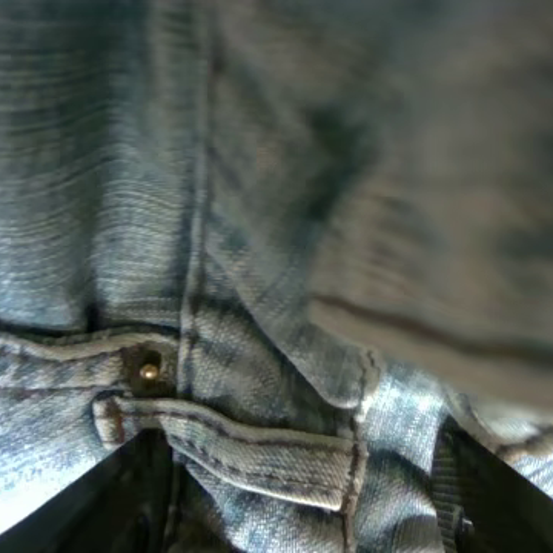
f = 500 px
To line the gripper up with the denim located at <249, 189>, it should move 0.01 m left and 0.05 m up.
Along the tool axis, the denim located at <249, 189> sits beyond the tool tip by 0.02 m.
